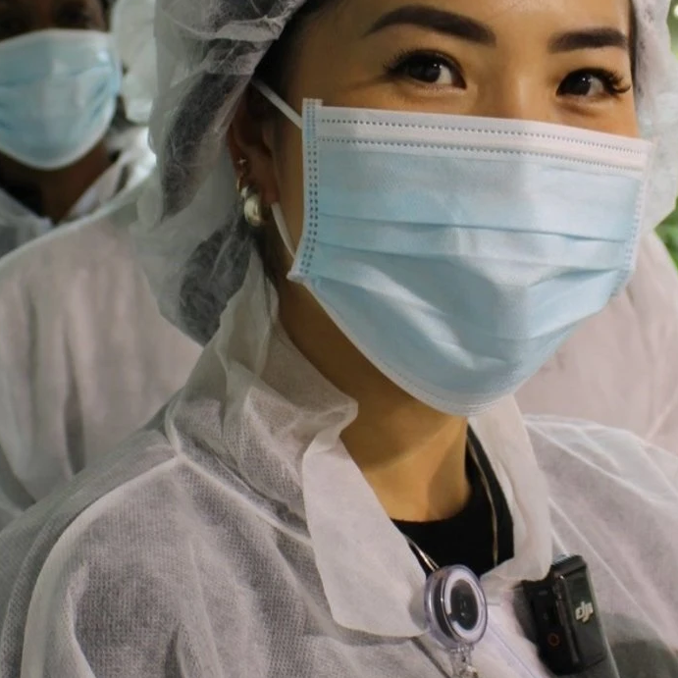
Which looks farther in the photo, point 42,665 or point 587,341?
point 587,341

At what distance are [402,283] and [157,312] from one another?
0.71m

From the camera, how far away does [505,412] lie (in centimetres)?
116

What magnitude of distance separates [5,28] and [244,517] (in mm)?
1559

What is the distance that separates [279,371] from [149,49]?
2.84 feet

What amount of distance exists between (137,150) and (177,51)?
1.21 metres

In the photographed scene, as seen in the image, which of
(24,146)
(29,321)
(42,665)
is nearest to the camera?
(42,665)

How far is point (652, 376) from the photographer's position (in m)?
1.81

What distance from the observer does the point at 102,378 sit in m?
1.74

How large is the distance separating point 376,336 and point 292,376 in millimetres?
61

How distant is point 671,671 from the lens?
108cm

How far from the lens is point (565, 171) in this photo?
1.03 metres

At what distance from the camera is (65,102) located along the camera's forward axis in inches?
88.4

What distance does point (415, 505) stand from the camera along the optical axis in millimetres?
1094

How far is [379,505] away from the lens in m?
1.02

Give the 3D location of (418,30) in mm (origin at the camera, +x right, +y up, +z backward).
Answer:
(50, 193, -1000)

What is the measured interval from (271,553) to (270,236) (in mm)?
267

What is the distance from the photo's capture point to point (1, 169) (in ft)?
7.99

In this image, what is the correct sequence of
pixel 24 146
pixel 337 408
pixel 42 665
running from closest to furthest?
pixel 42 665 < pixel 337 408 < pixel 24 146

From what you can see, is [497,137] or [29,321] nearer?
[497,137]

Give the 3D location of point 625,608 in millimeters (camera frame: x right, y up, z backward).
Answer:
(199, -187, -1106)

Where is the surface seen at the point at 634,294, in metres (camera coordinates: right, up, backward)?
(0.34, 0.05, -1.83)

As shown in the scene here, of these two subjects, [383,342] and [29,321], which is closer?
[383,342]
